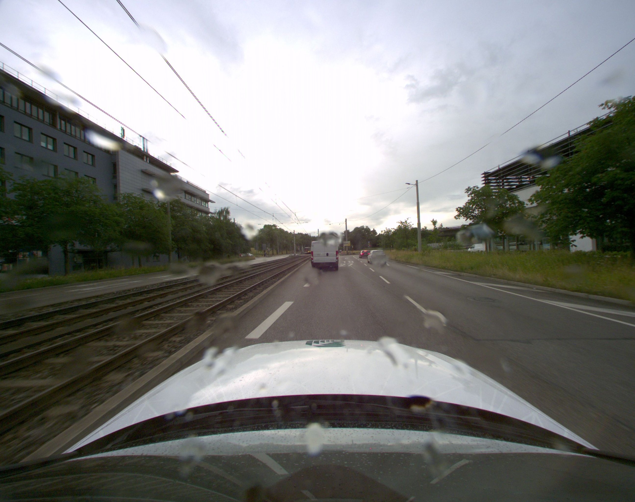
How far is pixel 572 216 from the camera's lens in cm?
1031

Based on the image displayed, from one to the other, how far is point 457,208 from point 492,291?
1561 cm

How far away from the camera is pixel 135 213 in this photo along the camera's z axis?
26.8m

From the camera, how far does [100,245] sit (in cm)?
2770

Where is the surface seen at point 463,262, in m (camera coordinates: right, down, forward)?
(8.96, 0.80, 15.05)

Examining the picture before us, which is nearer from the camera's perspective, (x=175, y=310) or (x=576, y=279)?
(x=175, y=310)

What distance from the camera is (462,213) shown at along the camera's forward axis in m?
21.3

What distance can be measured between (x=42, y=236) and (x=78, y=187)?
15.9ft

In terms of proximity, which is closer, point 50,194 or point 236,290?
point 236,290

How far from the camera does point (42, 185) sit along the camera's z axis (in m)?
20.4

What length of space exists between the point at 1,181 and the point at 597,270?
32.7 m

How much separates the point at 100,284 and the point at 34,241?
14.5 m

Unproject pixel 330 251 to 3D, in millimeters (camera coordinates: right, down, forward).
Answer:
(606, 108, 16750)

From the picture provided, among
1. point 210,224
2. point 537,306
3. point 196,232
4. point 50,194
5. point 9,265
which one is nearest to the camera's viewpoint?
point 537,306

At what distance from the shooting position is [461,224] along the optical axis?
20627mm

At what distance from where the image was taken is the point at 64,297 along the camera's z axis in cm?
963

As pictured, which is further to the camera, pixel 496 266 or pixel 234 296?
pixel 496 266

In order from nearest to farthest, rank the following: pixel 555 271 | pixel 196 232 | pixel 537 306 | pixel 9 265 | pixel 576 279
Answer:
pixel 537 306
pixel 576 279
pixel 555 271
pixel 9 265
pixel 196 232

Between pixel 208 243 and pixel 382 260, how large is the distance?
34670 millimetres

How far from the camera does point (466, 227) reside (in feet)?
72.1

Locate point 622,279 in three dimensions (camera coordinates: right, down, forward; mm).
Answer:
(8693, 849, 6869)

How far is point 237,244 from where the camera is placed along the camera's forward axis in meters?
57.2

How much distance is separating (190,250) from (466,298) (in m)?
39.4
